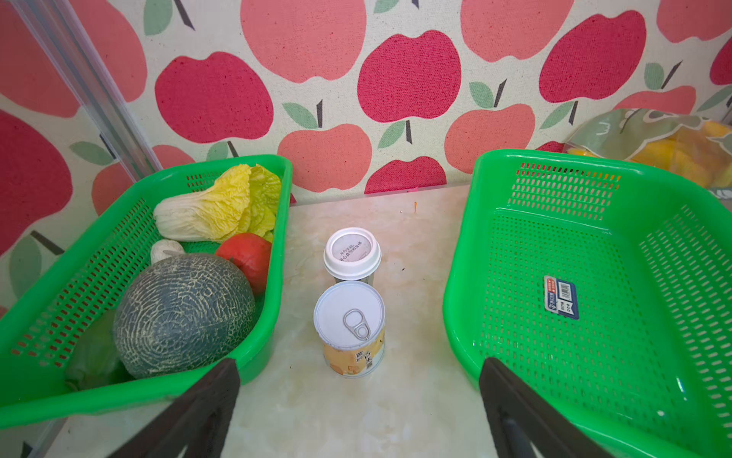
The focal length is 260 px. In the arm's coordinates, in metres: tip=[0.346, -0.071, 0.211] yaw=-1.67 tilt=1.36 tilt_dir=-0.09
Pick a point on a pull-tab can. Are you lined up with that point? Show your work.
Pull-tab can: pixel (350, 328)
Spot straight below the gripper: below the image
Gap right in the image: about -0.017 m
Gap up in the image: about 0.095 m
Image right, in the arm's axes = (cos(yaw), sin(yaw)) = (cos(-1.67), sin(-1.67)) = (-0.099, -0.995)
Image up, in the arm's axes = (-sin(yaw), cos(yaw)) = (0.995, -0.099)
Move = gap right * image right + gap up * image up = -0.017 * (-0.099, -0.995) + 0.095 * (0.995, -0.099) = (0.096, 0.008) m
Goal = tip + move = (0.346, -0.071) + (0.096, 0.008) = (0.442, -0.063) m
Length of the move = sqrt(0.096^2 + 0.008^2) = 0.096 m
Lined up (within 0.02 m)? 0.096 >= 0.02, so no
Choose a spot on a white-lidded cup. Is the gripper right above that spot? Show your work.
White-lidded cup: pixel (352, 253)
Spot straight below the gripper: below the image
Gap right in the image: about -0.018 m
Gap up in the image: about 0.178 m
Image right, in the arm's axes = (cos(yaw), sin(yaw)) = (cos(-1.67), sin(-1.67)) = (-0.099, -0.995)
Image up, in the arm's axes = (-sin(yaw), cos(yaw)) = (0.995, -0.099)
Move = gap right * image right + gap up * image up = -0.018 * (-0.099, -0.995) + 0.178 * (0.995, -0.099) = (0.179, 0.000) m
Goal = tip + move = (0.346, -0.071) + (0.179, 0.000) = (0.525, -0.071) m
Length of the move = sqrt(0.179^2 + 0.000^2) = 0.179 m
Lined up (within 0.02 m)? 0.179 >= 0.02, so no
